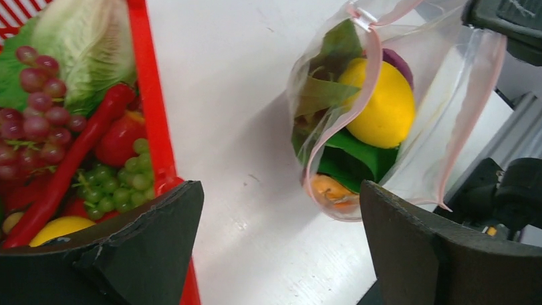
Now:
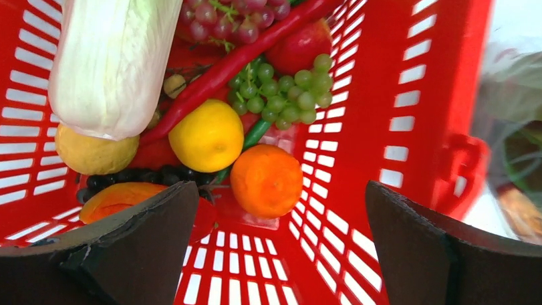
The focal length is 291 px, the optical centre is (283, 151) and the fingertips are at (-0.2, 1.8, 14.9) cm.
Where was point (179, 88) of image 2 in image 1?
[18, 224]
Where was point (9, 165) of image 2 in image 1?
out of view
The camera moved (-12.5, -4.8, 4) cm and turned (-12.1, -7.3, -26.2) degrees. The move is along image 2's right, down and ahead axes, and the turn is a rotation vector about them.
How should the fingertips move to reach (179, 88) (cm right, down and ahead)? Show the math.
Match in image 1: (18, 224)
Lens distortion: small
With the camera's turn undone = (18, 224) rotated by (12.1, 7.3, 26.2) degrees = (84, 54)
Parallax in x = 84 − 179 = -95 px
Pixels from centre = 84 − 283 = -199 px
Depth = (focal length × move right − pixels from centre × move ahead) / parallax = (291 × (-12.5) − (-199) × 4) / (-95) = (-3637.5 − (-796)) / (-95) = -2841.5 / (-95) = 29.9 cm
Right of the camera = (x − centre x) × depth / focal length = (179 − 283) × 29.9 / 291 = -10.7 cm
Down from the camera = (y − centre y) × depth / focal length = (88 − 151) × 29.9 / 291 = -6.5 cm
Offset = (right, down, depth) − fingertips = (-10.7, -6.5, 29.9) − (-0.2, 1.8, 14.9) = (-10.5, -8.3, 15.0) cm
Between the fingers? no
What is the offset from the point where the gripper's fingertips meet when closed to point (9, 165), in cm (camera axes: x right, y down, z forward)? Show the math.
Match in image 1: out of view, so can't triangulate
Estimated depth ≈ 24.9 cm
Right of the camera ≈ -23.8 cm
Down from the camera ≈ 1.2 cm
Offset = (right, down, depth) − fingertips = (-23.8, 1.2, 24.9) − (-0.2, 1.8, 14.9) = (-23.6, -0.6, 10.0) cm
Between the fingers? no
